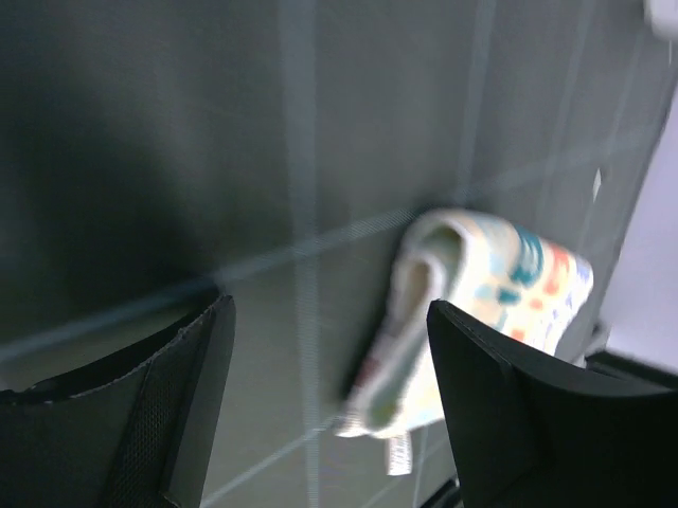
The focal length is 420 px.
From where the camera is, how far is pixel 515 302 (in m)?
0.28

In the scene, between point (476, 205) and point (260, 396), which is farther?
point (476, 205)

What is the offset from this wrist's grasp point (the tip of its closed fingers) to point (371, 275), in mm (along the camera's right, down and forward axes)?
(19, -9, 54)

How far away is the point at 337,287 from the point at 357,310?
0.02 meters

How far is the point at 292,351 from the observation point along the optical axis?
18.6 cm

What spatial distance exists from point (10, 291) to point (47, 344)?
0.02 meters

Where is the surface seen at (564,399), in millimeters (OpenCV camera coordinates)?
(33, 21, 61)

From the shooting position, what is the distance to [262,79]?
5.18 inches

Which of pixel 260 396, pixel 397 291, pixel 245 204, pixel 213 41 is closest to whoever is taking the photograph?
pixel 213 41

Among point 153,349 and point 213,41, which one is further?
point 213,41

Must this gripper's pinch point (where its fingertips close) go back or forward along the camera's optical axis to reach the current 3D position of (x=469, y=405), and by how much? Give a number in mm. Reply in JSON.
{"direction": "back", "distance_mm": 46}

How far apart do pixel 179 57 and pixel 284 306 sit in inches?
3.87

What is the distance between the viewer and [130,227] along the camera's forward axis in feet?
0.40

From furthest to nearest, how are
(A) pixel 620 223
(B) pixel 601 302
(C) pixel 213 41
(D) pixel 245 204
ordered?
(B) pixel 601 302, (A) pixel 620 223, (D) pixel 245 204, (C) pixel 213 41

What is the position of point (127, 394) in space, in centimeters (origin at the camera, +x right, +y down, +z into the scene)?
(-3.7, 2.4, 7.2)

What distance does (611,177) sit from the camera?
378 mm

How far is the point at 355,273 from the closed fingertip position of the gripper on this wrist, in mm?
48

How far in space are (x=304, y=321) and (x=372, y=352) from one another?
0.189 feet

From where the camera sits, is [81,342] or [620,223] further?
[620,223]

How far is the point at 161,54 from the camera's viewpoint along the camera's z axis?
0.364 ft

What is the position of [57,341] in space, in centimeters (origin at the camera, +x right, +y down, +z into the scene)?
(-8.2, 2.5, 12.0)

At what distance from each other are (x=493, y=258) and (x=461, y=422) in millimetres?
126

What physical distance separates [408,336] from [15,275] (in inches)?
6.20

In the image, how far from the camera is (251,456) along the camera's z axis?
19.4 cm

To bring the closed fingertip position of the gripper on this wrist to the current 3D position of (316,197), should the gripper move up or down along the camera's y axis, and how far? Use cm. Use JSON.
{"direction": "up", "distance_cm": 4.1}

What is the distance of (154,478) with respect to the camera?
8.3 centimetres

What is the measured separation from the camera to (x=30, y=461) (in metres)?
0.05
